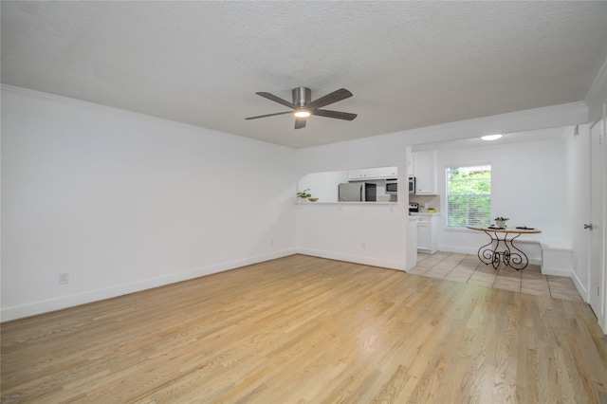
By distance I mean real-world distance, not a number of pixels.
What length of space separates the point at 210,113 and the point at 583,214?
519 cm

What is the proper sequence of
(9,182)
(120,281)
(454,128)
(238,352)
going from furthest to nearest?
(454,128), (120,281), (9,182), (238,352)

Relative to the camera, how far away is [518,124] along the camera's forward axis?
3662mm

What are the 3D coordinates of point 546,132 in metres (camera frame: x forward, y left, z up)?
(4.68, -4.30, 1.23)

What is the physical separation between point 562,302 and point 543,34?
3111 mm

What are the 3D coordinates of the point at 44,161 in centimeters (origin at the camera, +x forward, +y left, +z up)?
(298, 292, 45)

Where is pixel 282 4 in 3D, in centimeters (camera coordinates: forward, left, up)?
(160, 13, 119)

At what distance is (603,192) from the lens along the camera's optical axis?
8.54 ft

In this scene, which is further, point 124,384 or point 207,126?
point 207,126

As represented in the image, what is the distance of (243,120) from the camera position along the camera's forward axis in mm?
3988

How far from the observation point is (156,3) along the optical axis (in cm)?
160

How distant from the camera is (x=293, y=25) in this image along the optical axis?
1789 mm

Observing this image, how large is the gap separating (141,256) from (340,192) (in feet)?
15.2

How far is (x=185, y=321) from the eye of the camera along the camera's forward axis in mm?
2750

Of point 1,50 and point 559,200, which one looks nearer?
point 1,50

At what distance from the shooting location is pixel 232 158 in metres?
4.90

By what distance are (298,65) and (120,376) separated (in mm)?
2778

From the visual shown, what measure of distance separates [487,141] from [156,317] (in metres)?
6.52

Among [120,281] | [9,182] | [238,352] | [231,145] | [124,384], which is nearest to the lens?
[124,384]

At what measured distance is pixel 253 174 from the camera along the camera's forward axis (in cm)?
528

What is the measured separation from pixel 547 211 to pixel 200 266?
21.9 feet

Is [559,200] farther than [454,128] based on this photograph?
Yes

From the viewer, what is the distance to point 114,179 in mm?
3471
